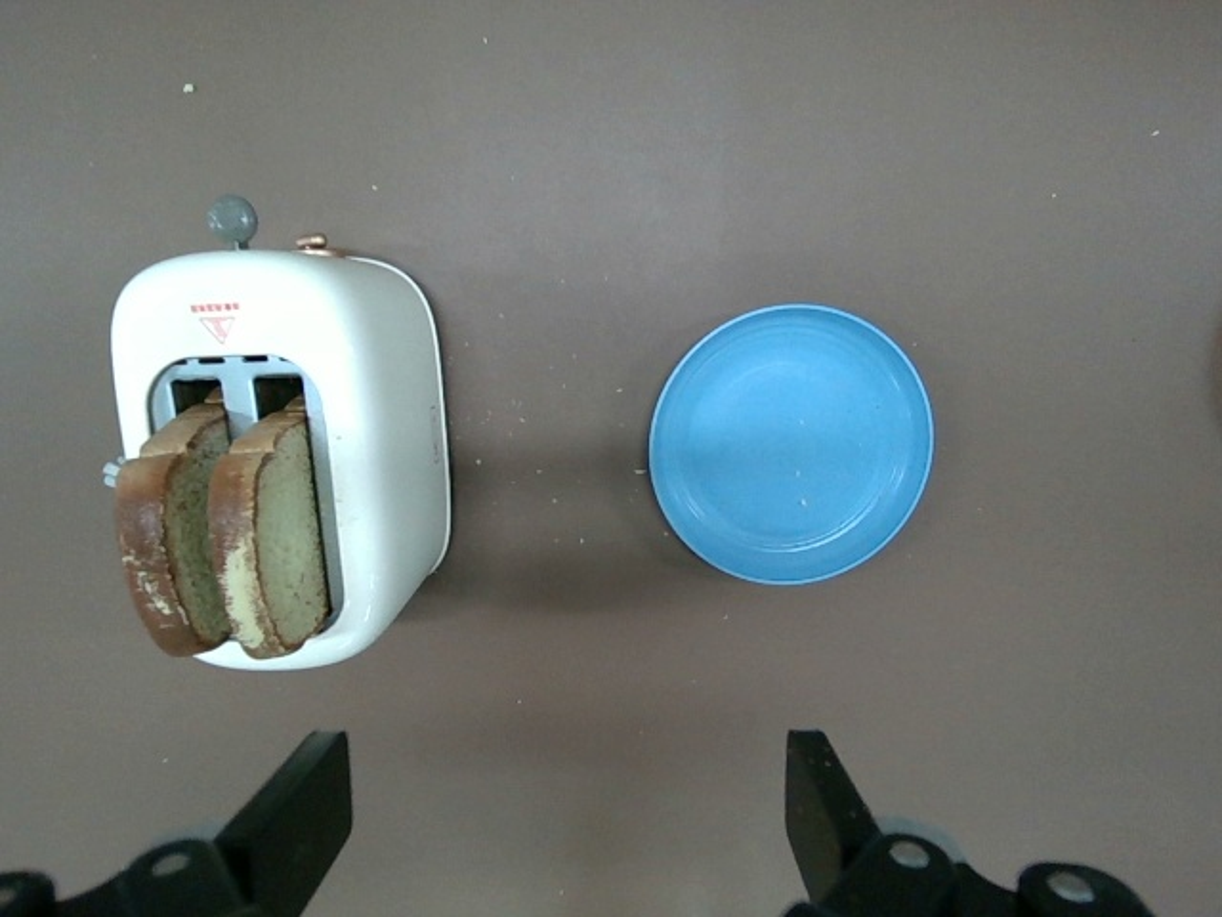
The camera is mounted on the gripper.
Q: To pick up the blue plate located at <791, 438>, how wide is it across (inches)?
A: 7.8 in.
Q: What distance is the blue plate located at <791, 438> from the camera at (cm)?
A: 53.1 cm.
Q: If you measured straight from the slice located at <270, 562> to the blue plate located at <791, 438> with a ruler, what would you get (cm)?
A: 35.1 cm.
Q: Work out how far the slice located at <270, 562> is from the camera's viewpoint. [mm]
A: 328 mm.
